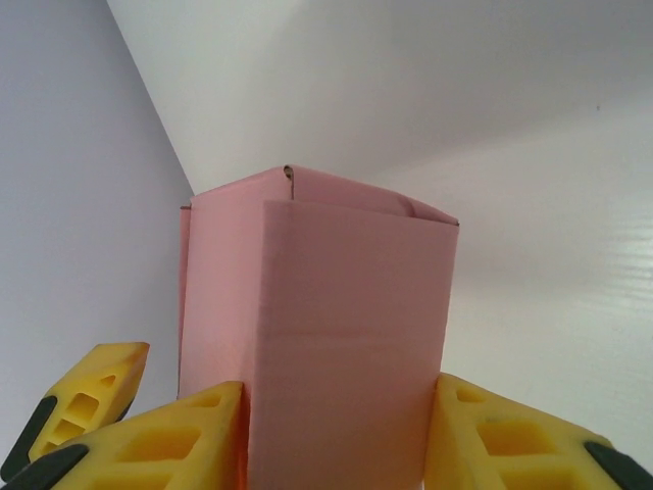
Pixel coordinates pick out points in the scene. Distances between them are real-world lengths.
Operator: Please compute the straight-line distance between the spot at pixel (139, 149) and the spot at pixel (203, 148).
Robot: Around 211 millimeters.
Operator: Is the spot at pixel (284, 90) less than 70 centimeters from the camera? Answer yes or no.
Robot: Yes
